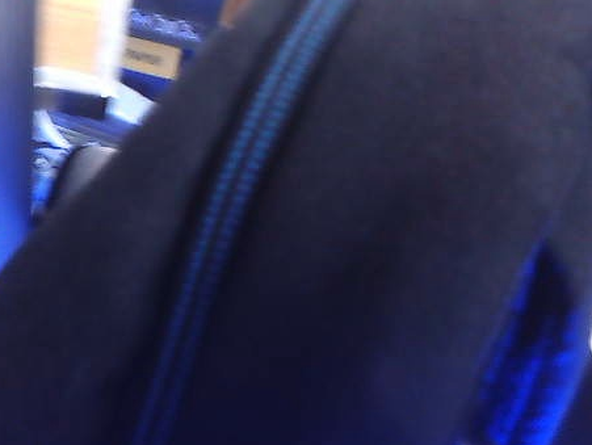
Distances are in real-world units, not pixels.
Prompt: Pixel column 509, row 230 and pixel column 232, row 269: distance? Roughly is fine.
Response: Around 4 cm.

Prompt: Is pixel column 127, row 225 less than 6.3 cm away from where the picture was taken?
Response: No

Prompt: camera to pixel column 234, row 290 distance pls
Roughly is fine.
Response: Close to 9 cm.

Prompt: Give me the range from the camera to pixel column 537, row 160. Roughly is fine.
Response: Approximately 9 cm.

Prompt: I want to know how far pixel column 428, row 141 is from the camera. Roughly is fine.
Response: Depth: 9 cm.

